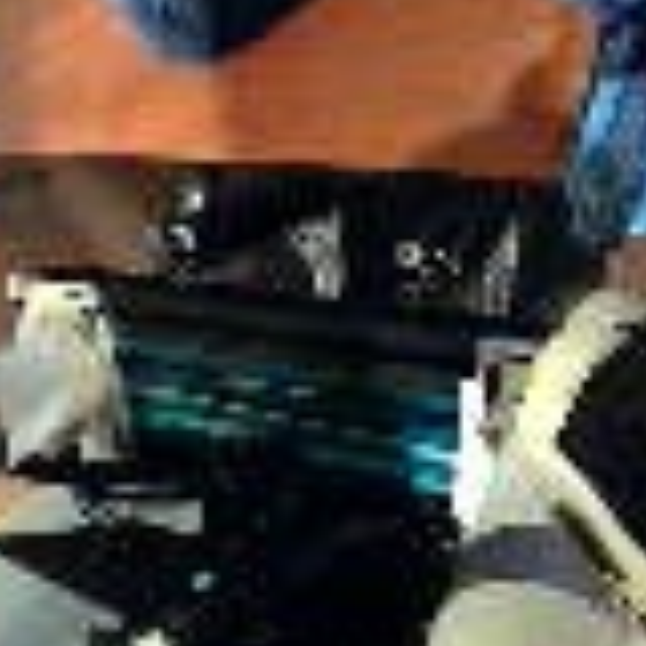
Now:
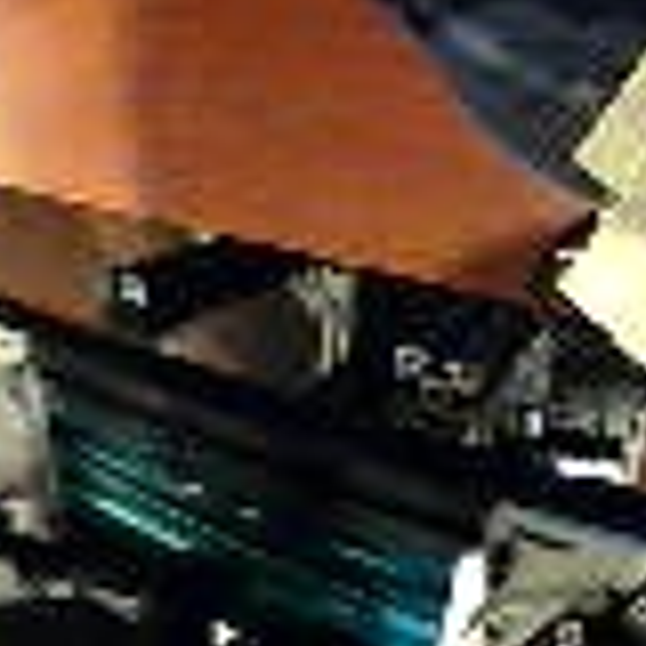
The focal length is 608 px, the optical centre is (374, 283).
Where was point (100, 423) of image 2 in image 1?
[162, 346]
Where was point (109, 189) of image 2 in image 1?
[191, 141]
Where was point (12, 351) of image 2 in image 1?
[81, 299]
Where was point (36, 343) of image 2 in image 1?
[103, 288]
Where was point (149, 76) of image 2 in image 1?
[221, 58]
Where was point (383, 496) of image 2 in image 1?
[403, 350]
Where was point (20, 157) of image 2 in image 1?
[101, 127]
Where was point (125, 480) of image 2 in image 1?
[185, 390]
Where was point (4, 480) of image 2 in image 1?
[80, 410]
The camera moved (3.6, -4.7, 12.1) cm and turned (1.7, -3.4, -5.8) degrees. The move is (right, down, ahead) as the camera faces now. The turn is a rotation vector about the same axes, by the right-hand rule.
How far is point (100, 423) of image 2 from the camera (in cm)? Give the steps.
In image 1: (162, 346)
Lens distortion: too large to triangulate
Estimated depth: about 39.7 cm
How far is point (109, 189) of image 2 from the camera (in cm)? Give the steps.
In image 1: (191, 141)
Lens distortion: too large to triangulate
Estimated depth: about 26.2 cm
